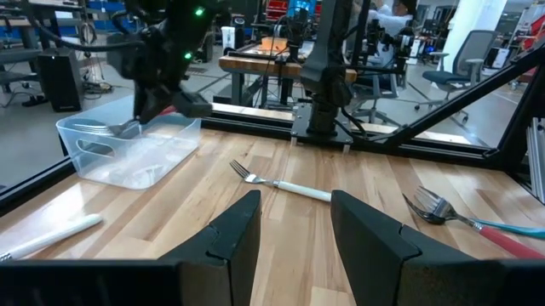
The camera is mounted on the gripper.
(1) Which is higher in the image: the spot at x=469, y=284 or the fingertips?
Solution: The fingertips.
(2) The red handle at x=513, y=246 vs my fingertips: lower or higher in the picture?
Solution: Lower.
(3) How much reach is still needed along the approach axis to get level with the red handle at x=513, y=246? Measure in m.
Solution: About 0.183 m.
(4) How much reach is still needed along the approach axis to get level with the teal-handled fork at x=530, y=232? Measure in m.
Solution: About 0.211 m.
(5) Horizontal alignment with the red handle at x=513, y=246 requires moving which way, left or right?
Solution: Right.
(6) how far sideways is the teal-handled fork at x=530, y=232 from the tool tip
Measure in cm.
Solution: Right 33.0 cm.
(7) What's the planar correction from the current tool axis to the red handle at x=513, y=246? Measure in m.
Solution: Right 0.286 m, then down 0.167 m.
